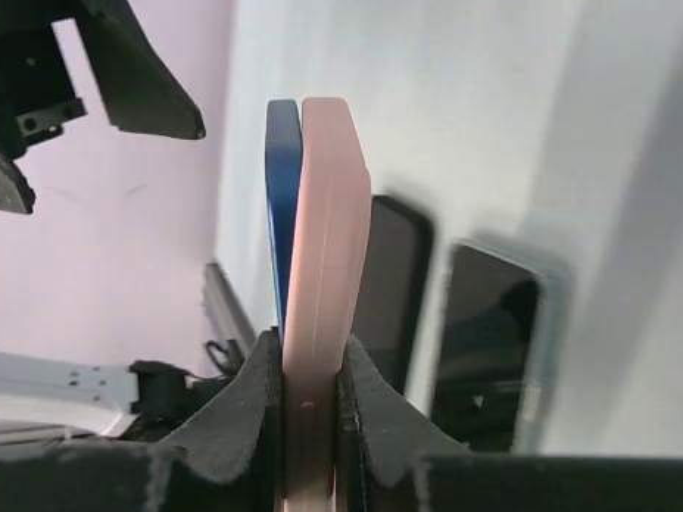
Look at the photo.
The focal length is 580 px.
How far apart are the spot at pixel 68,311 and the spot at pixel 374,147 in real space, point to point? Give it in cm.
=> around 66.7 centimeters
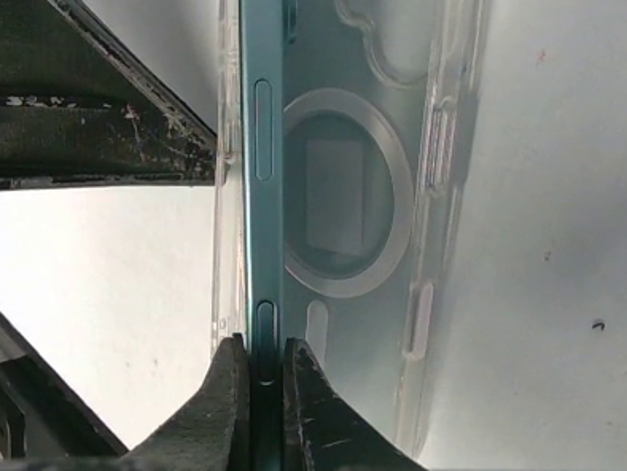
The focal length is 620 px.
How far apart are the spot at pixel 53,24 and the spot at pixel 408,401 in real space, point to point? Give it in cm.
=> around 13.9 centimeters
